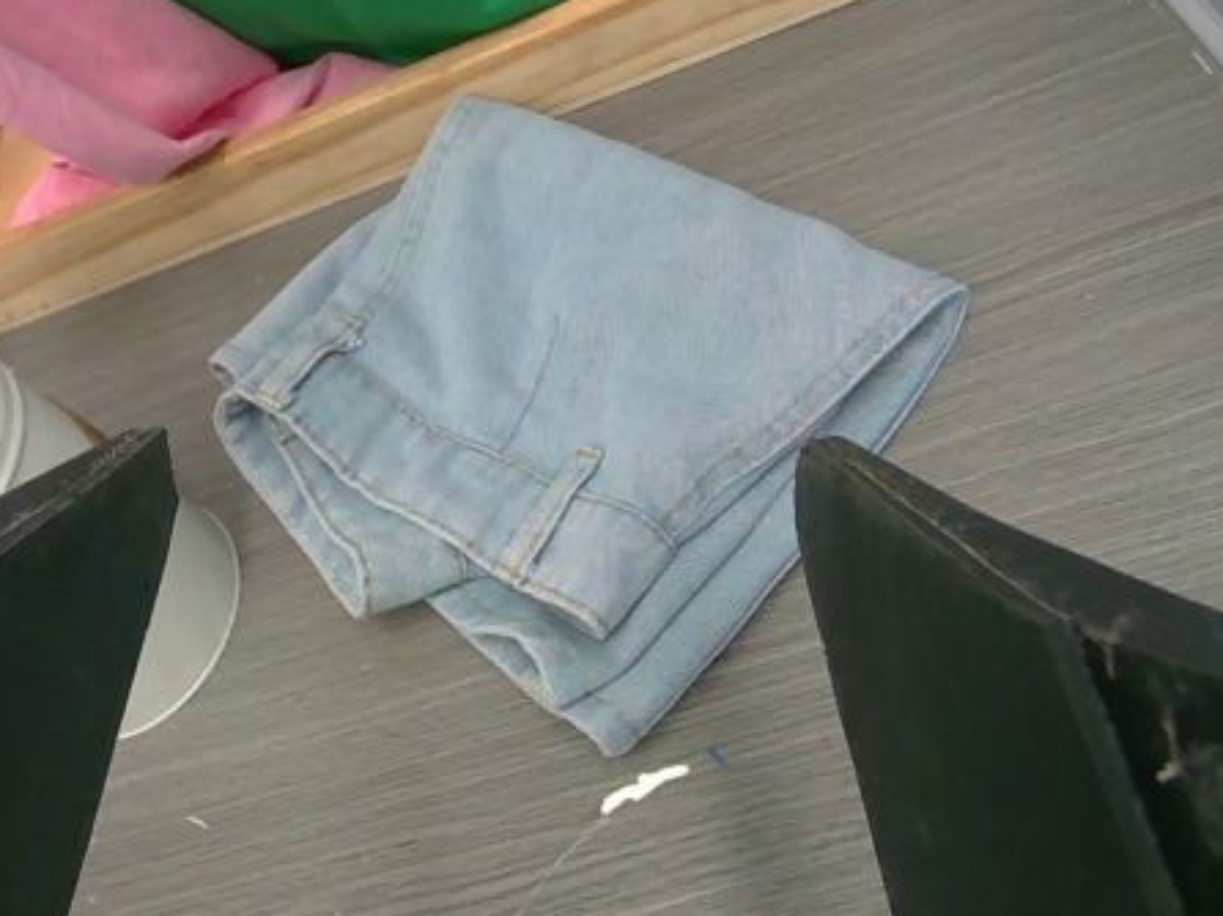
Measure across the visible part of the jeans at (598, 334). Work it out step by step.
Real size: about 21.2 cm
Edges: (391, 607), (715, 182)
Size in the image = sqrt((715 - 391)^2 + (607 - 182)^2) = 534 px
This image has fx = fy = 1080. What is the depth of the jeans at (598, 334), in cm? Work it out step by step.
Depth = focal length * real size / size in the image = 1080 * 21.2 / 534 = 42.9 cm
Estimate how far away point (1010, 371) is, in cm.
37.8
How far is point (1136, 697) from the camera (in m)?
0.071
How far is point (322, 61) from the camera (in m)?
0.576
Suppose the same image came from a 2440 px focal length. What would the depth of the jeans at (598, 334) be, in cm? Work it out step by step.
Depth = focal length * real size / size in the image = 2440 * 21.2 / 534 = 96.9 cm
